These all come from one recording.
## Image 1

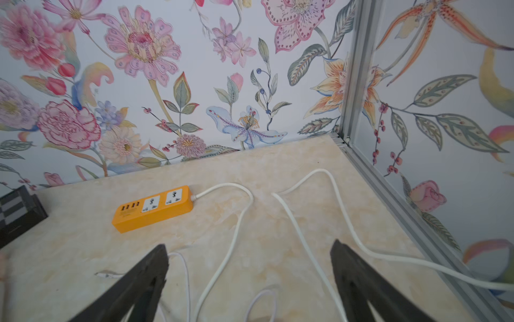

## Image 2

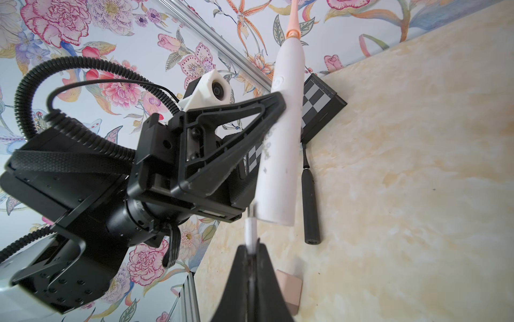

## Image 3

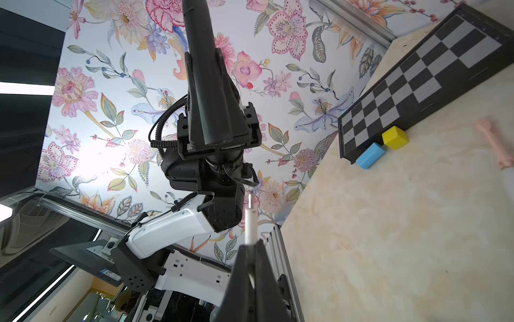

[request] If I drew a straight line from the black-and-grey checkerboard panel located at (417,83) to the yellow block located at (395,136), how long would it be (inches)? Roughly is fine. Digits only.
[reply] 4
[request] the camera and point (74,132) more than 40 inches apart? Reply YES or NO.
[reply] NO
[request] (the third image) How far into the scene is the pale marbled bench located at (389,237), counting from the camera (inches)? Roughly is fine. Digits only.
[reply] 12
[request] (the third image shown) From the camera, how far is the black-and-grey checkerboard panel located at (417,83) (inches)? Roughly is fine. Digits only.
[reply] 14
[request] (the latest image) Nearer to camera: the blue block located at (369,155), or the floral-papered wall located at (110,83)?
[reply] blue block
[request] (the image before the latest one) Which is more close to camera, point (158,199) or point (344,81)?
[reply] point (158,199)
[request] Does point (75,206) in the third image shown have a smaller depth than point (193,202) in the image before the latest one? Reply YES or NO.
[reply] NO
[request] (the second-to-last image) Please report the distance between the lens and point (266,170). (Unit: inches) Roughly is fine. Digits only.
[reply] 4
